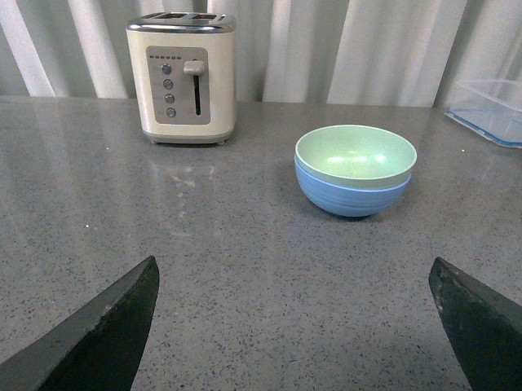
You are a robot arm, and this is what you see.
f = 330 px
> Forward gap along the approach axis between gripper tips and the blue bowl near 351,198?
22.2 cm
> I need to line up with the blue bowl near 351,198. How far sideways?
right 8.8 cm
> In the direction the fingers point, how far is the green bowl near 355,155 ahead of the jaws?
33.5 cm
> Before grasping the green bowl near 355,155, should you move the gripper right? Yes or no?
yes
